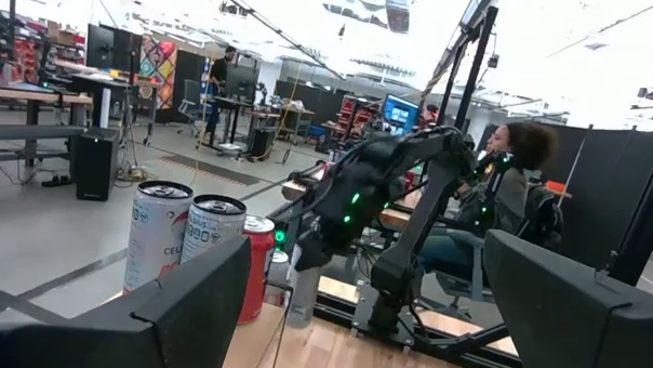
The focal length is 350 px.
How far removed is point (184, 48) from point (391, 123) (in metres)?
3.995

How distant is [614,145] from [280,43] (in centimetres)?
444.1

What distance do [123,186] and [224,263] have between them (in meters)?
3.905

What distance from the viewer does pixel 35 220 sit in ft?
8.072

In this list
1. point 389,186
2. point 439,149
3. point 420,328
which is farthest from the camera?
point 420,328

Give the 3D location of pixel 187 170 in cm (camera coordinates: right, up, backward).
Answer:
(-170.6, 16.6, -431.6)

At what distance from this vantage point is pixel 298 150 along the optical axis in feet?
19.793

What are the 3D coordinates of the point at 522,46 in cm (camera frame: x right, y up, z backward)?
(263.2, 184.9, -466.3)

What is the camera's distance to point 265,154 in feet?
18.650

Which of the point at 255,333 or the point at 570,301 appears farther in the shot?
the point at 255,333

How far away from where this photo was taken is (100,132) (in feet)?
10.196

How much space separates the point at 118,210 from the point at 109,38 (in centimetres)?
200.5

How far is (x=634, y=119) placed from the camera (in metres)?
4.264

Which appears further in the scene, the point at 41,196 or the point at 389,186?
the point at 41,196

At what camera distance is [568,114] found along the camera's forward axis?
15.265 feet

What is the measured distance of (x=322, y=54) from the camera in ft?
17.768

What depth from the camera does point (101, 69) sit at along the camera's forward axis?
12.279 feet

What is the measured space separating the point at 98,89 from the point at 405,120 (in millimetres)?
2996

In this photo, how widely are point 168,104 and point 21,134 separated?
2.822m

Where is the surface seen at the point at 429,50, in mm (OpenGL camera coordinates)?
(1514, 1956, -5132)

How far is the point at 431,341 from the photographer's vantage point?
69.4 cm

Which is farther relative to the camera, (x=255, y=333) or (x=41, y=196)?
(x=41, y=196)

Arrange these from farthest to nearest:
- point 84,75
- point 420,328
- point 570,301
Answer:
point 84,75
point 420,328
point 570,301
